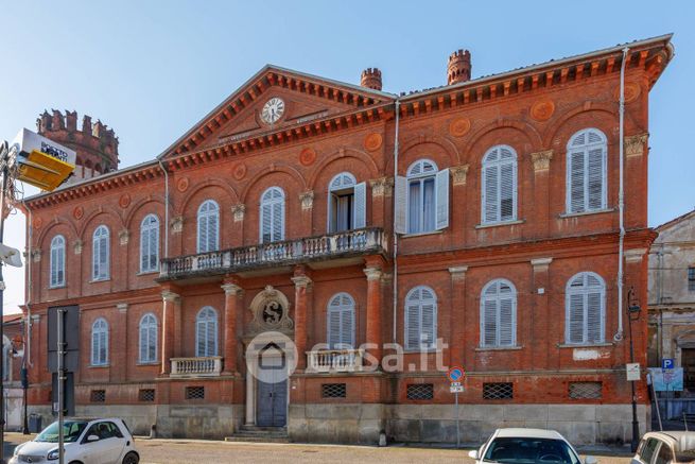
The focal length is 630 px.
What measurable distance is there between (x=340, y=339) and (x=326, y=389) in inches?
84.1

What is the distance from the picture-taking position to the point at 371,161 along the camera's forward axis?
2561 cm

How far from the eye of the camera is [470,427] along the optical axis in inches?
882

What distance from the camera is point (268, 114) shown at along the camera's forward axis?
2858 centimetres

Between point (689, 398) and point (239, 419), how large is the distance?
21880 mm

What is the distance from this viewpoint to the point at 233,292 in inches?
1067

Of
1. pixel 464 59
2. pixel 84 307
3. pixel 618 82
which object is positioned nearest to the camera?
pixel 618 82

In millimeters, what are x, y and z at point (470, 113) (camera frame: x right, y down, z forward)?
(4699, -4537, 24172)

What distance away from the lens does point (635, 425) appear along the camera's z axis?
19.3 metres

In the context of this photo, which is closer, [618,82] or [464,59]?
[618,82]

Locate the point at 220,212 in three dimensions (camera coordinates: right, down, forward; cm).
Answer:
(-592, -89, 2945)

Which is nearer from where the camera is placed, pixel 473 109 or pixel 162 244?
pixel 473 109

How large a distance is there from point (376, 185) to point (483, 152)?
437 centimetres

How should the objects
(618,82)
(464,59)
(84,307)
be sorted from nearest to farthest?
(618,82), (464,59), (84,307)

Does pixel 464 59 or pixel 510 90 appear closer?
pixel 510 90

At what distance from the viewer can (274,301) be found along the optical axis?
27188 millimetres

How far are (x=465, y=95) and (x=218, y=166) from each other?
12302 mm

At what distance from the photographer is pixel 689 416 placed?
97.3 feet

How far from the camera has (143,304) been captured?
31.3 meters

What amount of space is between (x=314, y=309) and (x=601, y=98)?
13450 millimetres

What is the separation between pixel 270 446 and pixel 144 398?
9495 mm

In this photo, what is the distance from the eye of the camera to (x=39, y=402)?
113ft

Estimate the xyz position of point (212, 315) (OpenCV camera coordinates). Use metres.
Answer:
(-6.12, 3.81, 28.77)
